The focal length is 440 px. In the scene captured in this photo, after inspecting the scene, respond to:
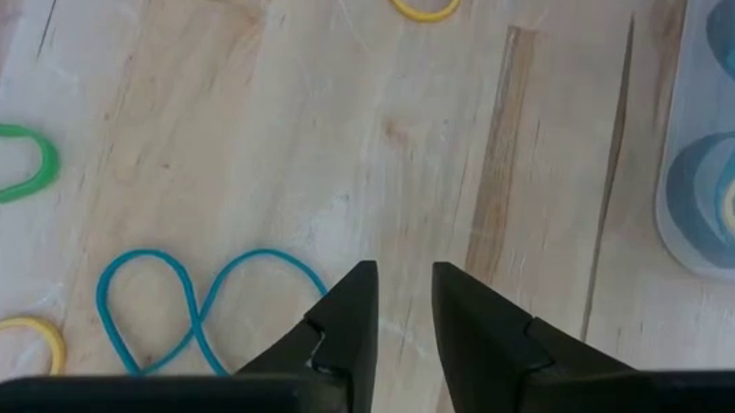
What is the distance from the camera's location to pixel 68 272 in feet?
0.506

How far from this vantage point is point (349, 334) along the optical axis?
68 millimetres

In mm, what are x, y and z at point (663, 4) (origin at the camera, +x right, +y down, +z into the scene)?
(109, -74, 162)

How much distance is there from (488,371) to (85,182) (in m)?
0.151

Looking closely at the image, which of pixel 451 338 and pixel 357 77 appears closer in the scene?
pixel 451 338

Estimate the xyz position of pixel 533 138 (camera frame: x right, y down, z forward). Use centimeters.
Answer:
(5.9, -2.4, 15.7)

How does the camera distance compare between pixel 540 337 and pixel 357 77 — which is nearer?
pixel 540 337

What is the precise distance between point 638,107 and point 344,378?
155 millimetres

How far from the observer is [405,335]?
0.495 ft

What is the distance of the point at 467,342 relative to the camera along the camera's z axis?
0.082 meters

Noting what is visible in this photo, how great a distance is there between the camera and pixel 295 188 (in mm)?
157

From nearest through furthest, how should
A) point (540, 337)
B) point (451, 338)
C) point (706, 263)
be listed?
point (540, 337)
point (451, 338)
point (706, 263)

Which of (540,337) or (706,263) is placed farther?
(706,263)

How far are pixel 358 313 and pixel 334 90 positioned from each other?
0.341 ft

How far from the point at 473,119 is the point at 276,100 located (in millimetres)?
70

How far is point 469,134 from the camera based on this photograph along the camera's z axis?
158 millimetres

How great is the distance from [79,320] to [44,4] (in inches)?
4.56

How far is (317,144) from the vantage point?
6.22 inches

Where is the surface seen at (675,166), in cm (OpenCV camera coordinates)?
(10.7, -1.4, 15.2)

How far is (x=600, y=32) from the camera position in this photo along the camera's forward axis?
0.161 metres

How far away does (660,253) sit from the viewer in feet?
0.502

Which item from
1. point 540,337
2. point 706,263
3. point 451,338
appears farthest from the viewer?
point 706,263

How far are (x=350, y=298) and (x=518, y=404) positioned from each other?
33mm
